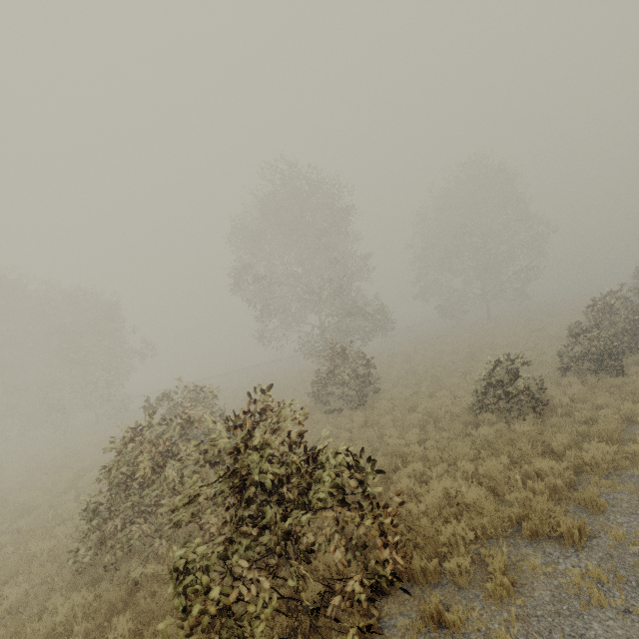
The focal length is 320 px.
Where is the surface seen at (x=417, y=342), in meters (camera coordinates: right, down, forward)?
(9.98, 2.38, 32.44)

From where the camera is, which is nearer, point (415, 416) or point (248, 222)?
point (415, 416)

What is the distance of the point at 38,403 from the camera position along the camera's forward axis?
25.2m

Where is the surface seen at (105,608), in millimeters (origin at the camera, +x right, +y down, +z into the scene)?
(-4014, 5418, 5988)

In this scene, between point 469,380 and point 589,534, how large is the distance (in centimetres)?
1096

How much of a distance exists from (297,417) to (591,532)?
5430 mm

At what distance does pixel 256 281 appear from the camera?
23875mm

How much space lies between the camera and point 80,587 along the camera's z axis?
712 cm

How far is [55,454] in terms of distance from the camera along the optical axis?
19.7 metres

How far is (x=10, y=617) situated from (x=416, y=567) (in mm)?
8616

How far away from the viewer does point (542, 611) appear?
14.6 feet

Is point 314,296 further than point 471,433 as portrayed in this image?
Yes

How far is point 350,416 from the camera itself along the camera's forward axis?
14625mm

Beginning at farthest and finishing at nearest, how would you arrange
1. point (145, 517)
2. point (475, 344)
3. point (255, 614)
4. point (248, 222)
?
point (248, 222) → point (475, 344) → point (145, 517) → point (255, 614)

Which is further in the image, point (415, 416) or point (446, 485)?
point (415, 416)

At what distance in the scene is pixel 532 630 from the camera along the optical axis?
425 centimetres

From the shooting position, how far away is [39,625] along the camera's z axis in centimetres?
622

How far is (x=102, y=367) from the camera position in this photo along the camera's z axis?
84.3ft

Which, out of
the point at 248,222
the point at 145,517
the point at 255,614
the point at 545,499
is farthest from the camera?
the point at 248,222

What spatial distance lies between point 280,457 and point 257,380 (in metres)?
30.0

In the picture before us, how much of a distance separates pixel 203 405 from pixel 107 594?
694cm
